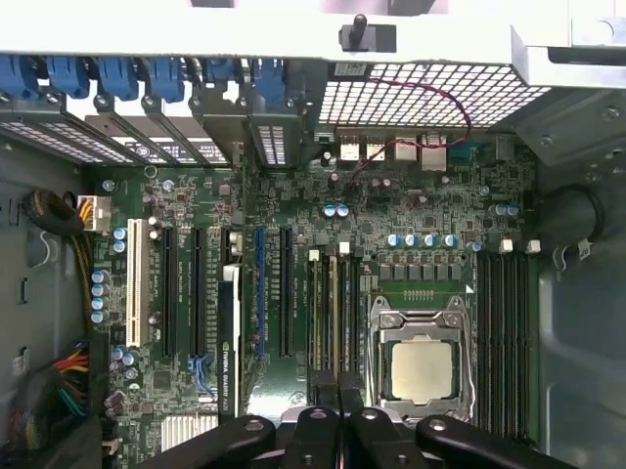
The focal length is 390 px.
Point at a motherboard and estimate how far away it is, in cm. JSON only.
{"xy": [248, 278], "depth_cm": 22.0}
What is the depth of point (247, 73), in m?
0.162
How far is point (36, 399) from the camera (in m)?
0.202
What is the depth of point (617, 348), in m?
0.218
